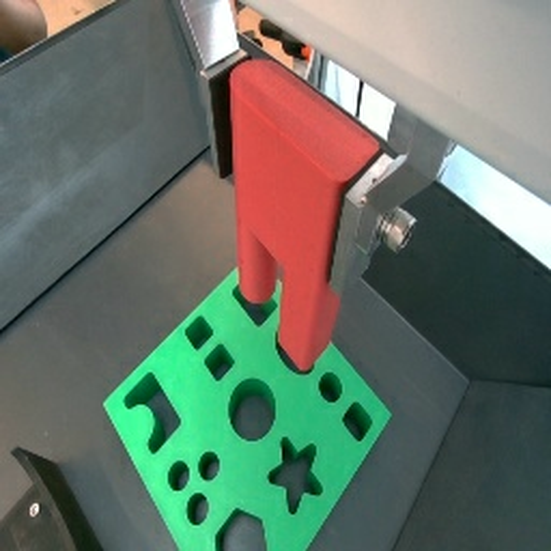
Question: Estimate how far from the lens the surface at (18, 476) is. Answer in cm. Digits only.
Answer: 38.6

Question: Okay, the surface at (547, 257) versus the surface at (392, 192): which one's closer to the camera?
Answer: surface at (392, 192)

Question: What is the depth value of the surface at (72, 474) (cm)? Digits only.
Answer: 38.8

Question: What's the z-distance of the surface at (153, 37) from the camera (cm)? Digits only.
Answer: 54.5

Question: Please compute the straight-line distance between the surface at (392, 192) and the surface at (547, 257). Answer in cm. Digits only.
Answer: 55.8

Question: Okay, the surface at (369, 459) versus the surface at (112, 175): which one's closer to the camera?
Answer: surface at (369, 459)

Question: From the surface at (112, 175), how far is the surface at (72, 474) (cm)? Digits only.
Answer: 31.8

